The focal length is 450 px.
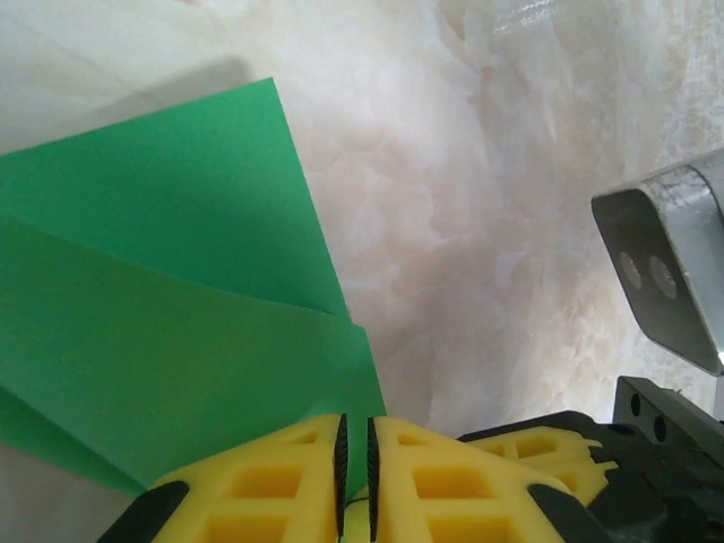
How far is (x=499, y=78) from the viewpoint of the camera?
15.1 cm

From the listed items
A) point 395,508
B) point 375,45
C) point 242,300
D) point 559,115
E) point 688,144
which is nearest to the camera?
point 395,508

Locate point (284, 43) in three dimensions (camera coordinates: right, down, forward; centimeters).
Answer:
(-1.5, -4.9, 9.4)

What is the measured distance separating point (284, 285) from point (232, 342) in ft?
0.058

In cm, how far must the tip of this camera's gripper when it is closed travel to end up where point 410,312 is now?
4.5

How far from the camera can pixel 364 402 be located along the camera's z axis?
101 mm

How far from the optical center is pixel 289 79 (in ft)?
0.314

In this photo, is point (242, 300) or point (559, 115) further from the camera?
point (559, 115)

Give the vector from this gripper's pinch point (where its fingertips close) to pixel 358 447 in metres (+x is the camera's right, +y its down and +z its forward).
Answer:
(0.000, 0.009, 0.018)

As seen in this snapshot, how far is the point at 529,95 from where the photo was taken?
0.542 feet

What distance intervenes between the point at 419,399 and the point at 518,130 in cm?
10.3

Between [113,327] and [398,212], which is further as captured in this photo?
[398,212]

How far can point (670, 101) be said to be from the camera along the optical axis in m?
0.287

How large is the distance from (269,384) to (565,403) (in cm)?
17.9

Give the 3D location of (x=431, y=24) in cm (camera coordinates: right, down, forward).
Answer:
(2.2, -7.1, 12.5)

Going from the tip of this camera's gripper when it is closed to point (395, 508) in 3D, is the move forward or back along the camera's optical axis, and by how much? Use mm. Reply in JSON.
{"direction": "back", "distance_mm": 34}

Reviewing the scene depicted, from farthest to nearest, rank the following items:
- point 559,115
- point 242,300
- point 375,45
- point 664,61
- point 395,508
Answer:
point 664,61 → point 559,115 → point 375,45 → point 242,300 → point 395,508

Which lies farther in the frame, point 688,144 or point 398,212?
point 688,144

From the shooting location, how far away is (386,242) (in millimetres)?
120

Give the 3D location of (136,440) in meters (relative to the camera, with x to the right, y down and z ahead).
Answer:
(-0.035, 0.027, 0.071)

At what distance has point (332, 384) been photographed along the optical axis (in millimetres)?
94

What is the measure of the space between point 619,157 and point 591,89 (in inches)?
1.96

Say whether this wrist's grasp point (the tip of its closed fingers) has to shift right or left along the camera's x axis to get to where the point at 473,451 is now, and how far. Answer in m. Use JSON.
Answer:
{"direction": "right", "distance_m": 0.019}

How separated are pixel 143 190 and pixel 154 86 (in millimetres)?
20

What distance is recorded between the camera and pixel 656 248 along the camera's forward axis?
89mm

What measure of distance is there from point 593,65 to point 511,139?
0.274 ft

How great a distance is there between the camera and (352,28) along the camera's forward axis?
0.349 ft
